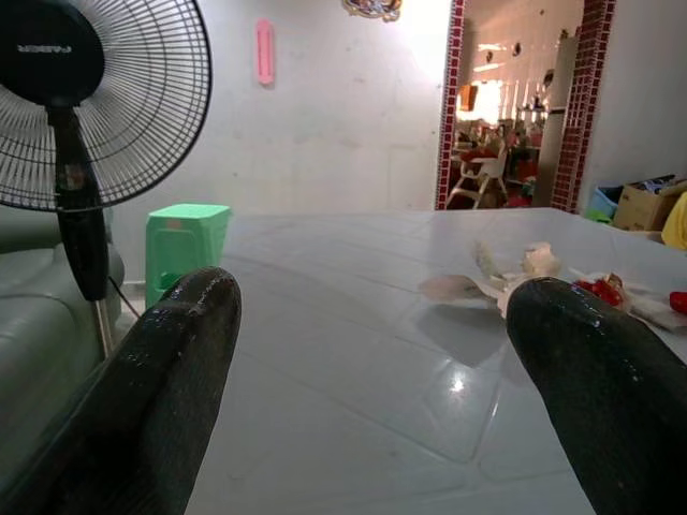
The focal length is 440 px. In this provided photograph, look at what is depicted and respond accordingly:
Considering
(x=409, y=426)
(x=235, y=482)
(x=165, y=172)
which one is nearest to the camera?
(x=235, y=482)

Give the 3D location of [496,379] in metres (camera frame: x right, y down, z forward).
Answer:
(0.118, 0.097, 0.347)

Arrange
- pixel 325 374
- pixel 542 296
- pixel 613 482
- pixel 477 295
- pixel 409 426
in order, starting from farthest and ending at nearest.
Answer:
pixel 477 295
pixel 325 374
pixel 409 426
pixel 542 296
pixel 613 482

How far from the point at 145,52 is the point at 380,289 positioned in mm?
503

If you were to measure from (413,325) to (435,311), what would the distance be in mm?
44

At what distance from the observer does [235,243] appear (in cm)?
71.9

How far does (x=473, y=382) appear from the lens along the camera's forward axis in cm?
34.1

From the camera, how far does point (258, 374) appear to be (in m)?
0.346

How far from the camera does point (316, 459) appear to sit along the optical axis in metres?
0.258

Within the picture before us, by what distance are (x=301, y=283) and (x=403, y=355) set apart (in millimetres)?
205

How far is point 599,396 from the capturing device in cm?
7.1

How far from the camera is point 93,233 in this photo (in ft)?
2.497

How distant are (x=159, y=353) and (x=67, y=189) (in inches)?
30.94

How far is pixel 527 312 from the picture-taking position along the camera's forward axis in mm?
95

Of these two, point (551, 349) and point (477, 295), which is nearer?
point (551, 349)

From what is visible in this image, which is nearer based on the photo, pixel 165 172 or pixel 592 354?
pixel 592 354

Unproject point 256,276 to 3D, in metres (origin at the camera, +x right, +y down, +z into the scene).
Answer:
(-0.118, 0.025, 0.570)

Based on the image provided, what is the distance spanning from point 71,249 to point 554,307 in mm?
843

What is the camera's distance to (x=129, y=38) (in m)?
0.644

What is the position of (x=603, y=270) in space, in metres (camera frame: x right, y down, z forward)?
(0.360, 0.020, 0.613)

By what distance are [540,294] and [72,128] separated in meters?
0.794

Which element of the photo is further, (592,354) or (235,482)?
(235,482)

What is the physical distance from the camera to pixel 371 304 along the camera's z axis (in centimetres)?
48.7
